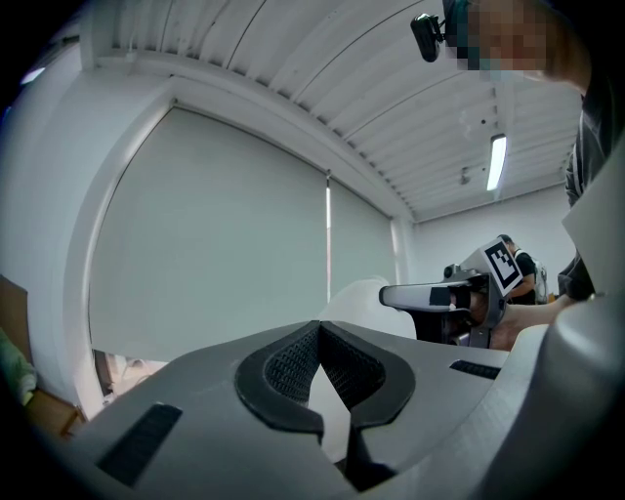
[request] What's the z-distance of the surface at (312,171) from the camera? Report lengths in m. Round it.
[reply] Looks like 1.5 meters.
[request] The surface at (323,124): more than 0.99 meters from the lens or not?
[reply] Yes
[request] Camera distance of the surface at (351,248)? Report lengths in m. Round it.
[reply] 1.7 meters.
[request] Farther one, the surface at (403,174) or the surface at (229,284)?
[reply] Looks like the surface at (403,174).
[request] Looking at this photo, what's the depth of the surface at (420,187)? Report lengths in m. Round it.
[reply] The camera is 2.2 meters from the surface at (420,187).
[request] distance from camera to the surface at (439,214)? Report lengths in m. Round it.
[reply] Roughly 2.6 meters.
